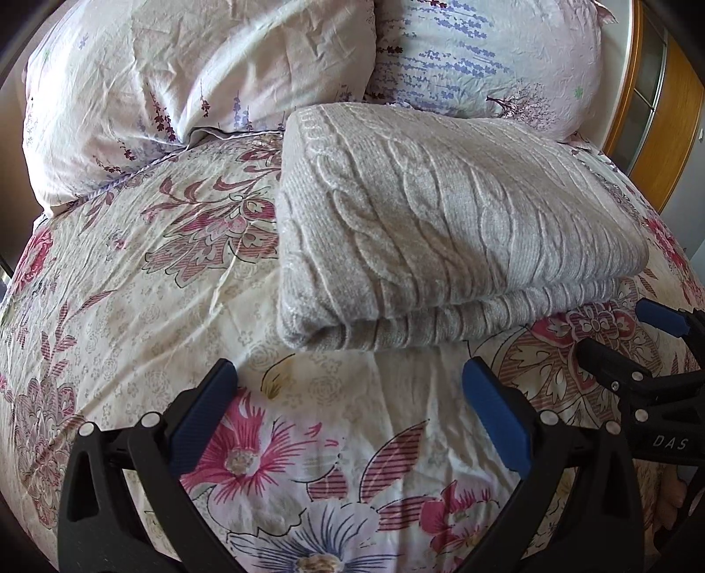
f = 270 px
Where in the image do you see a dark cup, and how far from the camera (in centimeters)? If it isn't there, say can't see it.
can't see it

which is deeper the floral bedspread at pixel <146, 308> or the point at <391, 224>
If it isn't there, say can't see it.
The floral bedspread at pixel <146, 308>

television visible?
No

